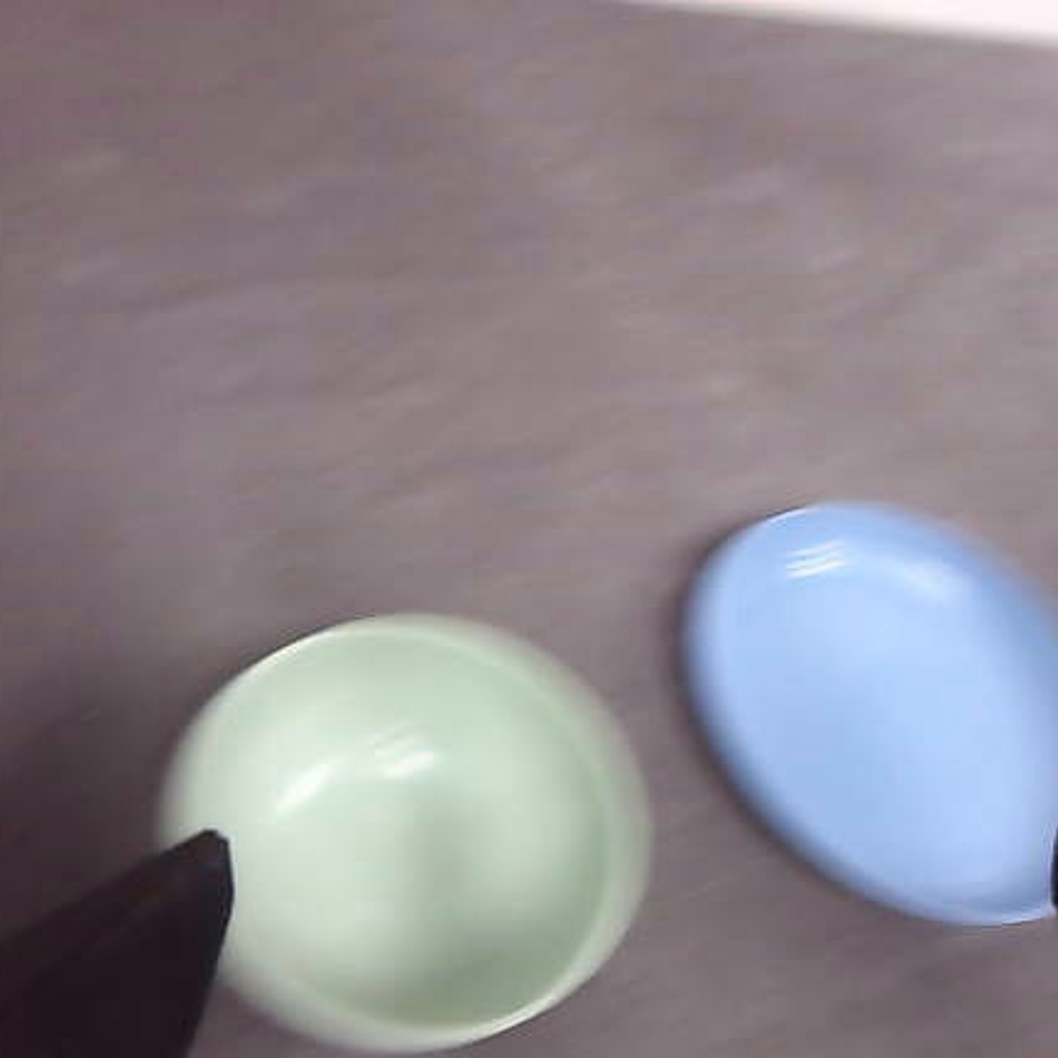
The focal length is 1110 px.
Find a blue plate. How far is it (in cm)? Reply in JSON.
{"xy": [909, 711], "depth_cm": 49.5}
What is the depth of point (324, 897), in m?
0.367
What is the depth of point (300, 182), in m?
0.566
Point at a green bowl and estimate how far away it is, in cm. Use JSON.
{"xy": [424, 794], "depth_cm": 40.3}
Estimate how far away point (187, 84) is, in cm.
57.9
